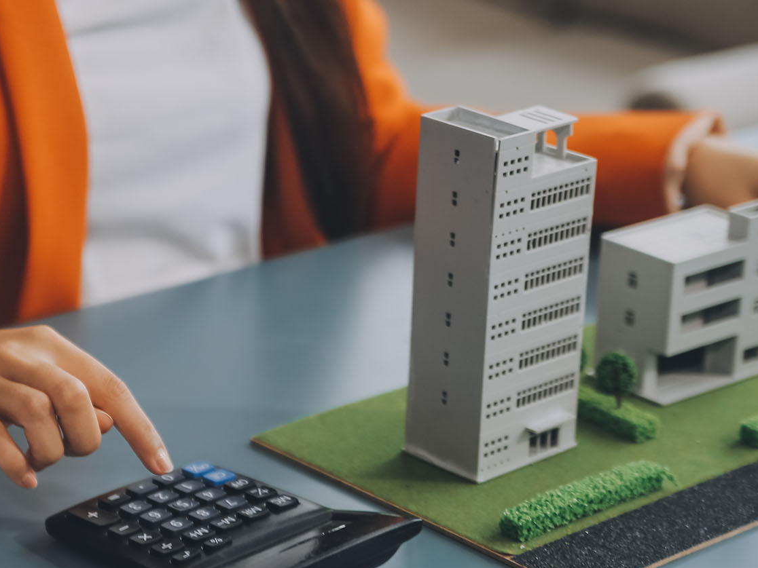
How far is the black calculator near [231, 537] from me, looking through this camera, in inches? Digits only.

32.5

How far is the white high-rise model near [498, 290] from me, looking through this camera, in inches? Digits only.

34.0

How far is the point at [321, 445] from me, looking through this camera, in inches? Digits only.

37.5

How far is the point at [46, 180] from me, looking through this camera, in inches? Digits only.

44.5

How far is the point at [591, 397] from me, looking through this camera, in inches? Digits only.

38.7

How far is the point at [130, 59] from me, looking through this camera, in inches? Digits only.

49.0

